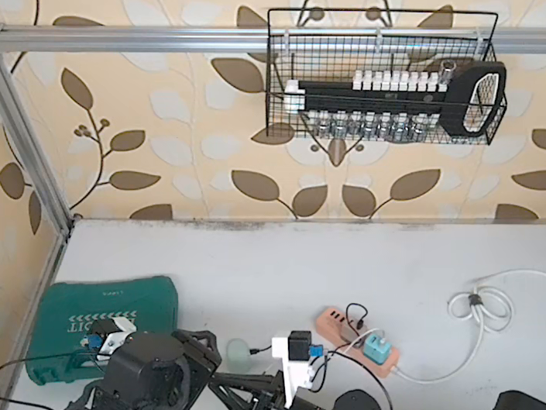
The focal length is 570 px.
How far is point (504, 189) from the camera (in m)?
1.189
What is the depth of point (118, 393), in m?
0.520
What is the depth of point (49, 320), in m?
1.021
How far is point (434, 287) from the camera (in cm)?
110.8
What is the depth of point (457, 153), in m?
1.131
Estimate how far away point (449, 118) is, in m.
0.876
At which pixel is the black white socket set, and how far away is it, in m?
(463, 98), 0.848 m
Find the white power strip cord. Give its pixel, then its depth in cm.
(481, 308), 103.4 cm
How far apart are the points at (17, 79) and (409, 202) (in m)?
0.791
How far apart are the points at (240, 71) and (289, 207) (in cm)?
33.3
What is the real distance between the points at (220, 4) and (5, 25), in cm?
35.8
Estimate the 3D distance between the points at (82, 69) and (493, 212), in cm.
86.9
